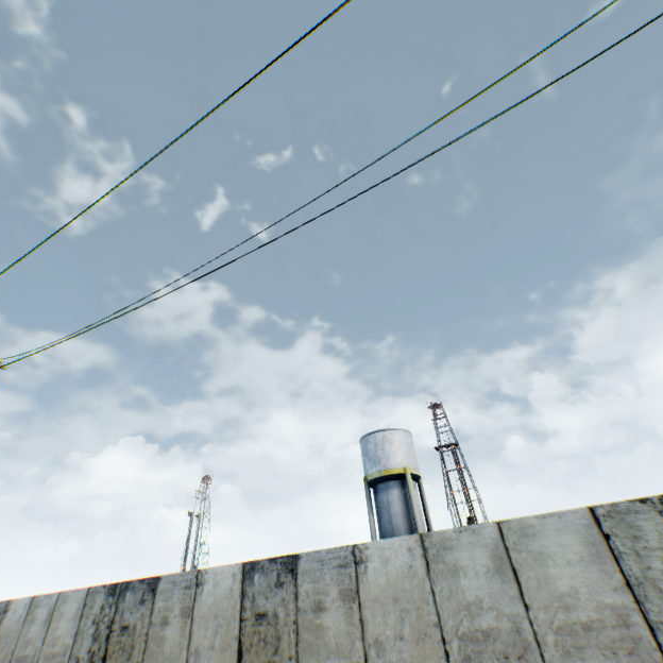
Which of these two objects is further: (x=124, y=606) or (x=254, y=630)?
(x=124, y=606)

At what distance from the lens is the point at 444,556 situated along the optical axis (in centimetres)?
513

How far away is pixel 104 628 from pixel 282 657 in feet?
16.0

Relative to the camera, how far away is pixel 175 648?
645 centimetres

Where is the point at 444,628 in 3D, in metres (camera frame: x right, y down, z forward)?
(1.59, 4.27, 4.69)

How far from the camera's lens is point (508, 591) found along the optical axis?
4.57 m

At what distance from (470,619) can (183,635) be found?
552cm

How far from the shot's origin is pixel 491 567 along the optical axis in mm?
4788

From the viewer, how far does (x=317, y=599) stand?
5681 mm

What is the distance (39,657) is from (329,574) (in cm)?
810

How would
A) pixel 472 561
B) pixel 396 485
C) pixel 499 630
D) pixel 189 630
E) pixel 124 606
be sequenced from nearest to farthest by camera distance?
pixel 499 630
pixel 472 561
pixel 189 630
pixel 124 606
pixel 396 485

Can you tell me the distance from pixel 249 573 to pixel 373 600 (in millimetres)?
2619

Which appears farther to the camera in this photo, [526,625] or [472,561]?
[472,561]

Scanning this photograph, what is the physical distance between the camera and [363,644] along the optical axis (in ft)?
16.6

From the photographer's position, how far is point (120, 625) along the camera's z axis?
7.33m

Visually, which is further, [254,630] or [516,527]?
[254,630]

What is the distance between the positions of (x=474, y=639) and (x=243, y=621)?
404 cm

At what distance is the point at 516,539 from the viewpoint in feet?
15.8

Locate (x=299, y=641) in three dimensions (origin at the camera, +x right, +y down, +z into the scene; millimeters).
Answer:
(-529, 5200, 5492)

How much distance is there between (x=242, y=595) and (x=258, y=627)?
2.07 feet

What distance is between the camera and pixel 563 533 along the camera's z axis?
4.60 metres

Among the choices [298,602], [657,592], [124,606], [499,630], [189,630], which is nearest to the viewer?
[657,592]

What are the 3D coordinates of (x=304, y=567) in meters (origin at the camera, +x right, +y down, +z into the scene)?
(-0.49, 4.39, 6.06)
